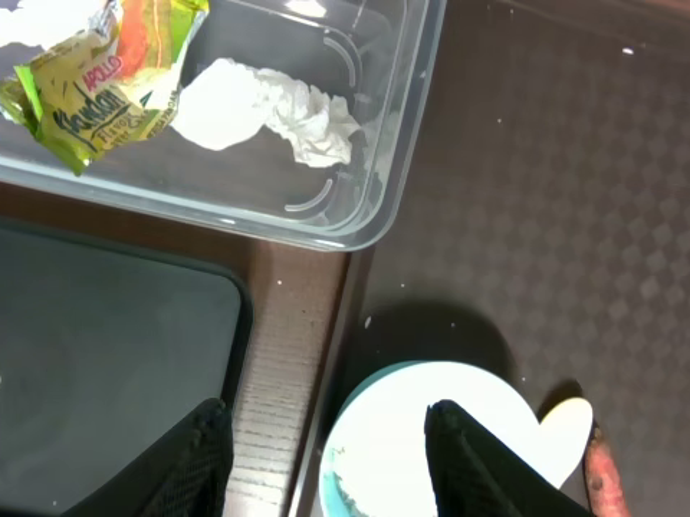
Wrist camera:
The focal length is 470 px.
Is it the case that the orange-yellow-green wrapper @ (94, 86) is closer to the camera than the pale yellow spoon @ (568, 427)?
[A] Yes
[B] No
=> A
Which is farther away in this picture, the crumpled white tissue @ (273, 115) or the point at (475, 224)?
[A] the crumpled white tissue @ (273, 115)
[B] the point at (475, 224)
=> B
For this image, determine the depth of the point at (384, 346).
[A] 18.7 centimeters
[B] 28.3 centimeters
=> B
Is the brown serving tray @ (582, 216) less than 50 centimeters away from where the picture was taken?
[A] No
[B] Yes
=> B
For this image, determine the depth of the black tray @ (22, 331).
[A] 25.3 centimeters
[B] 52.3 centimeters
=> A
Distance between the orange-yellow-green wrapper @ (94, 86) and the bowl @ (381, 445) please
[A] 24.2 centimeters
[B] 50.2 centimeters
[C] 103.9 centimeters
[D] 11.7 centimeters
=> A
